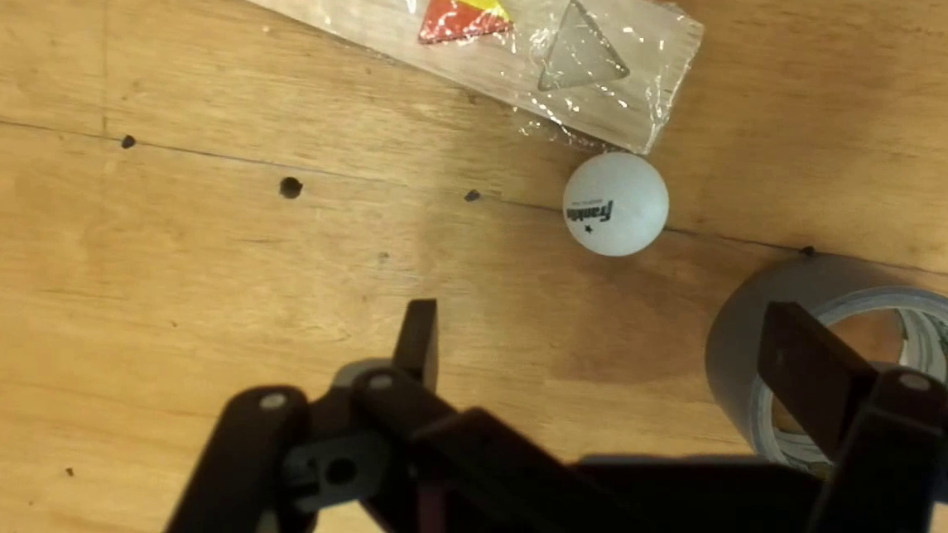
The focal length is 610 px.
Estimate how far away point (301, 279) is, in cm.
26.5
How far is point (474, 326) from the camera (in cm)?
26.7
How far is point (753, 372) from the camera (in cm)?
22.3
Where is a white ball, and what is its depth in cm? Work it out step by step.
Position in the image: (614, 204)
Edges: (563, 204), (668, 204)
Span in pixels = 668 - 563 = 105 px
True span ≈ 3.8 cm
Distance from the camera = focal length * true span / span in pixels = 610 * 3.8 / 105 = 22.1 cm
